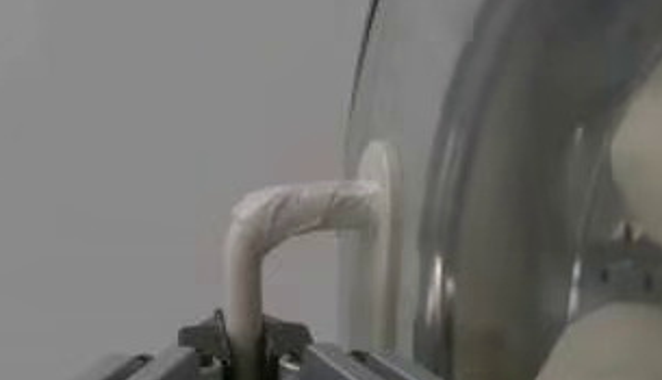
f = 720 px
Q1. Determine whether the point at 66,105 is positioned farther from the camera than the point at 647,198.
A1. yes

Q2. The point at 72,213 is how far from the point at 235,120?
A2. roughly 14.3 centimeters

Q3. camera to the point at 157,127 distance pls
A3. roughly 53.7 centimeters

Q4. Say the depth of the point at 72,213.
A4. roughly 51.5 centimeters

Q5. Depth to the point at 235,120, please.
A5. roughly 54.9 centimeters

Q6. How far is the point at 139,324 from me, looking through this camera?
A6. roughly 51.5 centimeters

